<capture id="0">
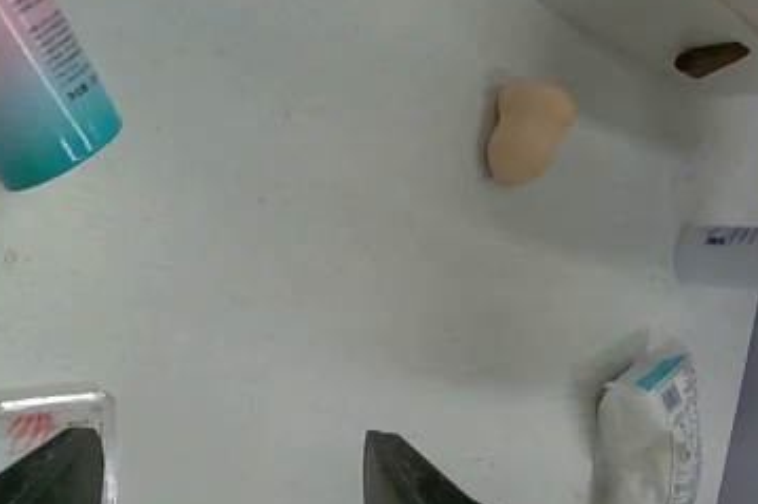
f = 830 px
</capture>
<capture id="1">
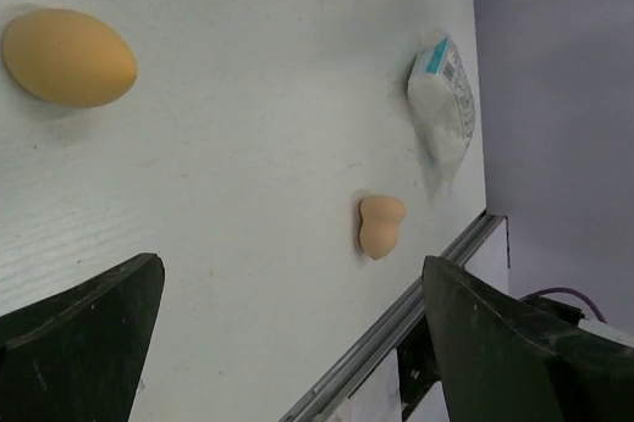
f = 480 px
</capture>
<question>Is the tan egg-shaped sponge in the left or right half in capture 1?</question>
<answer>left</answer>
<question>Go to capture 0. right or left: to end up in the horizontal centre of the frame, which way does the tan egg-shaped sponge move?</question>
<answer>left</answer>
